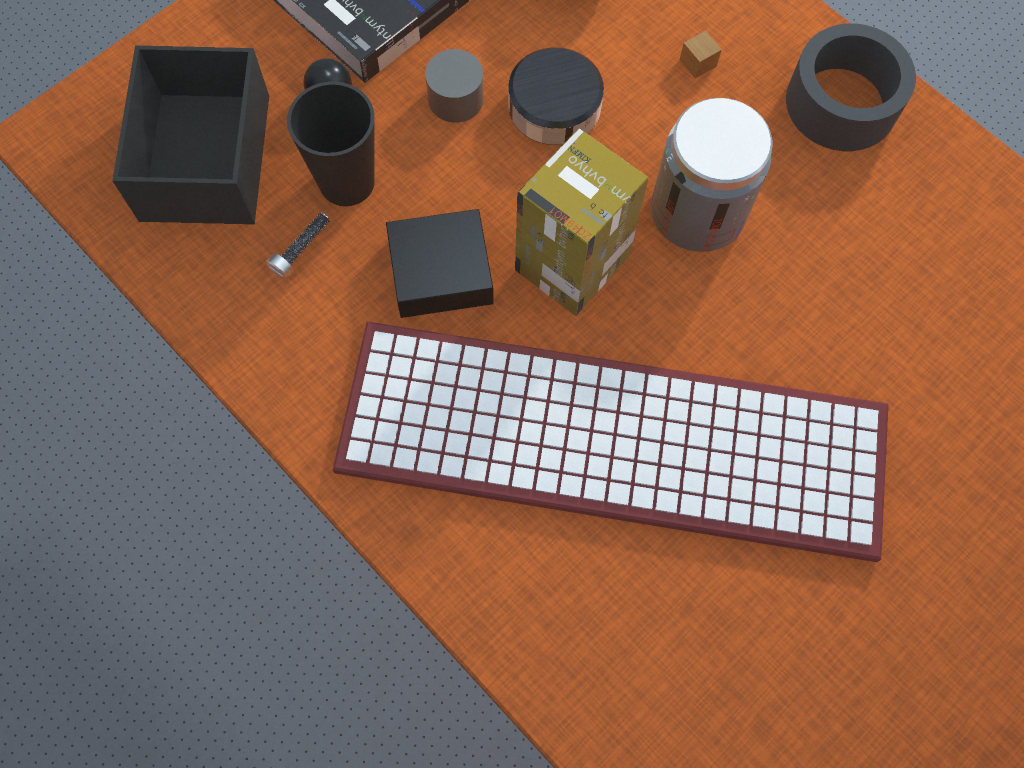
Q1. How wide is the cylinder @ x=454, y=85 where the fingers would close on it?
A1. 4.9cm

Q2. Figure out the length of the jar @ x=711, y=174.
A2. 13.0cm

Q3. Width across the bin @ x=192, y=135, please.
A3. 11.8cm

Q4. Please give distance of the bolt @ x=296, y=248 from the bin @ x=192, y=135.
A4. 15.9cm

Q5. In the real world, how wide is the jar @ x=711, y=174?
A5. 8.1cm

